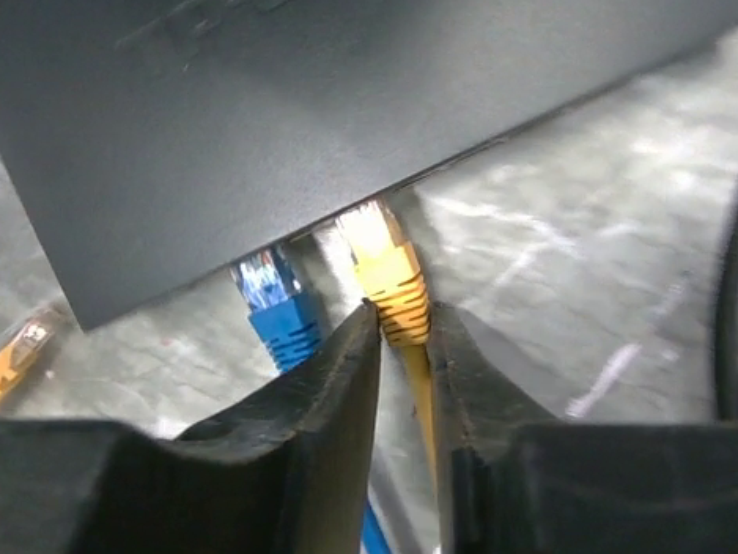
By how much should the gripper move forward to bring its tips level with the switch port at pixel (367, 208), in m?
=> 0.013 metres or so.
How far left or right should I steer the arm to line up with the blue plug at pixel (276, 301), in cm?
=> Something like 2.9 centimetres to the left.
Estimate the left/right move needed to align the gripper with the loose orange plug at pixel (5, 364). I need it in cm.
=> Looks like 11.2 centimetres to the left.
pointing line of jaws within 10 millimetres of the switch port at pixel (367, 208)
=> No.
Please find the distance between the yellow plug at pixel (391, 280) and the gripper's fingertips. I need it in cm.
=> I'd put it at 1.3 centimetres.
